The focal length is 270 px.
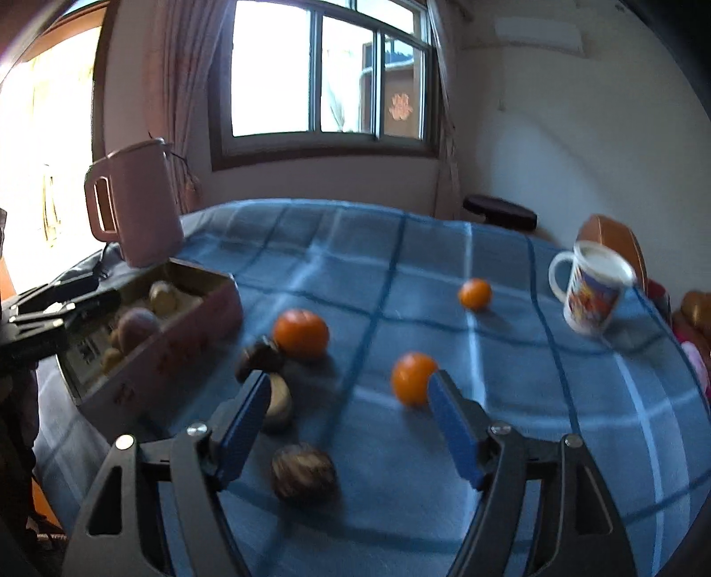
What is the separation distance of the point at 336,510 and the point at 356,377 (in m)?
0.109

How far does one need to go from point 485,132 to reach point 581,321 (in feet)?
8.033

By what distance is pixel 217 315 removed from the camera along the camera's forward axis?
237 millimetres

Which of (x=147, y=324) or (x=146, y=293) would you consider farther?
(x=146, y=293)

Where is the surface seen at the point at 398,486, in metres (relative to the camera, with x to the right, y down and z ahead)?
(0.031, 0.111, 0.136)

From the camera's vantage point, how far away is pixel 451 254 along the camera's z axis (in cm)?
36.3

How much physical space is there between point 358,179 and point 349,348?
1616 millimetres

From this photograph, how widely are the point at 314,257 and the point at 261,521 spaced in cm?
32.6

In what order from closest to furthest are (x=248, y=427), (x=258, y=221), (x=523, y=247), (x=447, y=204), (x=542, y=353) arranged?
(x=248, y=427) → (x=542, y=353) → (x=523, y=247) → (x=258, y=221) → (x=447, y=204)

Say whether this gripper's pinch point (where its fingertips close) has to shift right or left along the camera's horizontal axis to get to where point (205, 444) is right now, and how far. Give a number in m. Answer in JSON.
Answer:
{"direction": "left", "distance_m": 0.044}

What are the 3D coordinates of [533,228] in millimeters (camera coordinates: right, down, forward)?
(1381, -560, 1614)

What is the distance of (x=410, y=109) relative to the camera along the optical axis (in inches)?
72.16

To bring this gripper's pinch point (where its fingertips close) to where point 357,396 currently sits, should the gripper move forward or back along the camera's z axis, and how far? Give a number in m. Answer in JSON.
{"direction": "forward", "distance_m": 0.068}

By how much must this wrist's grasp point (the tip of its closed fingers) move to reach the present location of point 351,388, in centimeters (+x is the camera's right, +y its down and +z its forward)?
(0.2, 2.9, 7.4)

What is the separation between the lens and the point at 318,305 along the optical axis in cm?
29.3

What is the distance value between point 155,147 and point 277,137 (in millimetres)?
1054

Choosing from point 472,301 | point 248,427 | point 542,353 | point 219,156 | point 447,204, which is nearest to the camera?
point 248,427

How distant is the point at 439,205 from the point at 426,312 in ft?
7.630

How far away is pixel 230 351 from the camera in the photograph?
9.06 inches

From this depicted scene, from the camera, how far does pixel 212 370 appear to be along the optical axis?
209 millimetres

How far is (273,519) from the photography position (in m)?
0.116

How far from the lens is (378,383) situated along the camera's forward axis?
209 millimetres

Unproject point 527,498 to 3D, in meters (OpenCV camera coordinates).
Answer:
(0.118, 0.128, 0.113)

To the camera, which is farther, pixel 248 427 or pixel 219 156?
pixel 219 156

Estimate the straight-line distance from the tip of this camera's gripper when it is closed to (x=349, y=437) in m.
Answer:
0.065

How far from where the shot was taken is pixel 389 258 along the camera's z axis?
0.371 metres

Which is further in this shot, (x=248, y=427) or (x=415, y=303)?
(x=415, y=303)
